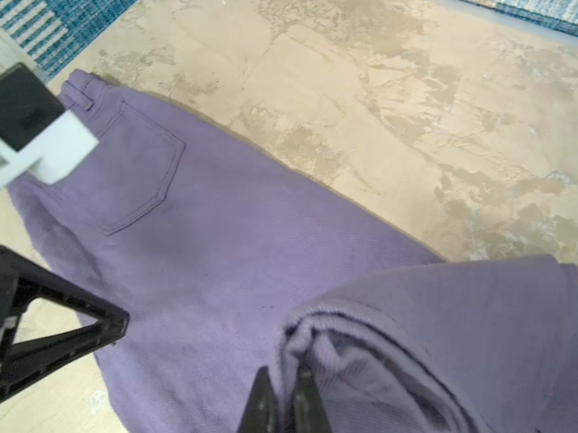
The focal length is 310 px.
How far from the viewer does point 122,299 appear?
303 millimetres

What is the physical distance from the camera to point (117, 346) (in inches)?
11.31

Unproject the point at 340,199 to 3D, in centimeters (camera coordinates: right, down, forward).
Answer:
(4.8, -1.5, 30.1)

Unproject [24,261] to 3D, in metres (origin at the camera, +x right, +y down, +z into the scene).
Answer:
(-0.139, 0.022, 0.163)

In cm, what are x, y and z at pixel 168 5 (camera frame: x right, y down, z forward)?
(-18.3, -29.7, 46.6)

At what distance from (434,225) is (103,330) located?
0.874 feet

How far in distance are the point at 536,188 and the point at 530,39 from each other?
6.62 inches

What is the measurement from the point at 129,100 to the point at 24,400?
1.003 ft

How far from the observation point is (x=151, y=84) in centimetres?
41.1

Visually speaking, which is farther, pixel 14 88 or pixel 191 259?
pixel 191 259

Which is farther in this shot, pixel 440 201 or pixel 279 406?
pixel 440 201

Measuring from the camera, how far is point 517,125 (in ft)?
0.998

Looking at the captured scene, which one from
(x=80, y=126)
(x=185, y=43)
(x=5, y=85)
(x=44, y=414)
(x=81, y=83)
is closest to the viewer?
(x=5, y=85)

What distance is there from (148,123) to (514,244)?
15.15 inches

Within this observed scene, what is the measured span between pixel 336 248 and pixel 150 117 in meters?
0.260

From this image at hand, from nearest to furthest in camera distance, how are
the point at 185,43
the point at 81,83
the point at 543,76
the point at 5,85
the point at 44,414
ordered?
the point at 5,85 → the point at 44,414 → the point at 543,76 → the point at 81,83 → the point at 185,43

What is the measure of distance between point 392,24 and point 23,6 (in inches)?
20.24

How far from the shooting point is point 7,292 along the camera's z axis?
0.434ft

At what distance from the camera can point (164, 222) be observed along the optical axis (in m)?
0.326

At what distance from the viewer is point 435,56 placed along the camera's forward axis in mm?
350

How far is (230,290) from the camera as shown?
290mm

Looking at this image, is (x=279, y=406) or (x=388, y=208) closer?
(x=279, y=406)

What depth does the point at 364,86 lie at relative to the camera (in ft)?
1.151
